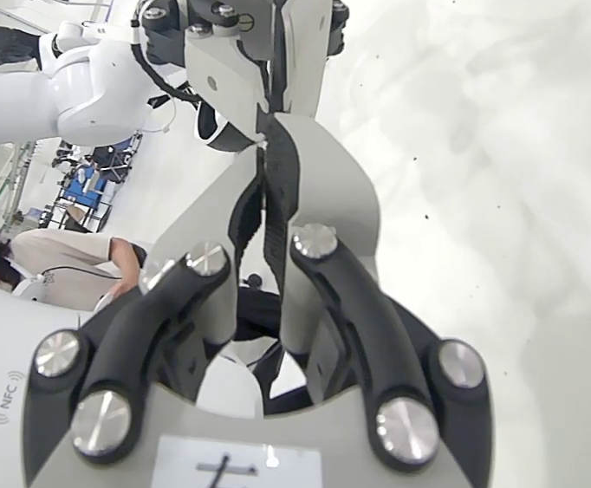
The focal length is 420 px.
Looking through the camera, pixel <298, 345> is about 9.9 centimetres away.
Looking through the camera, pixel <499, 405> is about 21.2 centimetres away.
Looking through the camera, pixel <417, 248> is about 27.5 centimetres away.
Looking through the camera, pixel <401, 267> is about 28.5 centimetres away.
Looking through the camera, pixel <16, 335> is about 35.5 centimetres away.
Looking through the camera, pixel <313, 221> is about 10.0 centimetres away.
